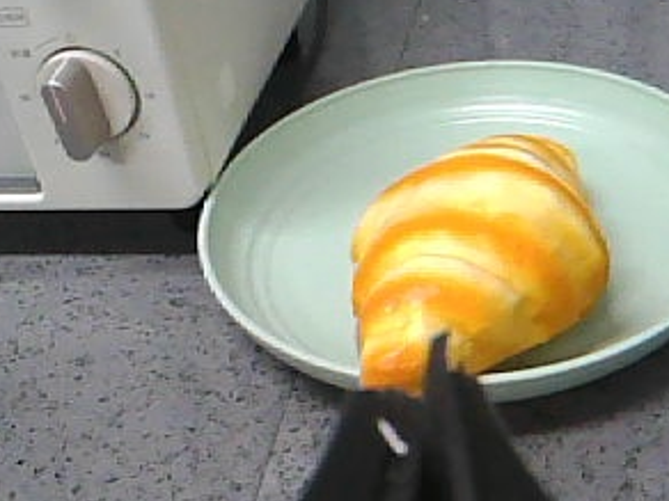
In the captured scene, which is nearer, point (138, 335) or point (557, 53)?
point (138, 335)

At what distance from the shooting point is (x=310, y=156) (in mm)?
459

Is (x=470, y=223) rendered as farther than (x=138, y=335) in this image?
No

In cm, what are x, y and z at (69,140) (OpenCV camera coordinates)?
(-9.0, -3.8, 39.0)

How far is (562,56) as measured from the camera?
531 millimetres

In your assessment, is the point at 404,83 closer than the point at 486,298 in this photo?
No

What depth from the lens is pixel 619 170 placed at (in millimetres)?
433

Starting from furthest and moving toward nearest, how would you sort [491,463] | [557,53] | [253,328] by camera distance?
[557,53] > [253,328] > [491,463]

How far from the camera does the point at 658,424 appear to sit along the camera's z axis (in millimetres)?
340

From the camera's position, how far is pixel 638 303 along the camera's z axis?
37.4 cm

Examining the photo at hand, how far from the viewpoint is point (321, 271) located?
41.7 cm

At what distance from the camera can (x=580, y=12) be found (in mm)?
563

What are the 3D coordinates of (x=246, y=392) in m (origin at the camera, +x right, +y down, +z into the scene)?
(-0.029, 0.047, 0.380)

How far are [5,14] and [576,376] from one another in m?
0.222

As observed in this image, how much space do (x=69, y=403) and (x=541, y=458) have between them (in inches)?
6.24

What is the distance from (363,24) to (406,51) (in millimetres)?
44

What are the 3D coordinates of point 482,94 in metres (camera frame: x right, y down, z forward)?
(0.063, -0.066, 0.475)

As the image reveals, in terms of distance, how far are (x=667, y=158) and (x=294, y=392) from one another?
6.62 inches

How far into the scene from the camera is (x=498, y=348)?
1.064 feet

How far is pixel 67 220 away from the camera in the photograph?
479 mm

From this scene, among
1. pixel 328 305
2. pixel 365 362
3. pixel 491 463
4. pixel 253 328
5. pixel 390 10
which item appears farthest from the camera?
pixel 390 10

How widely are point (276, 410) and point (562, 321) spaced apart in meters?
0.098
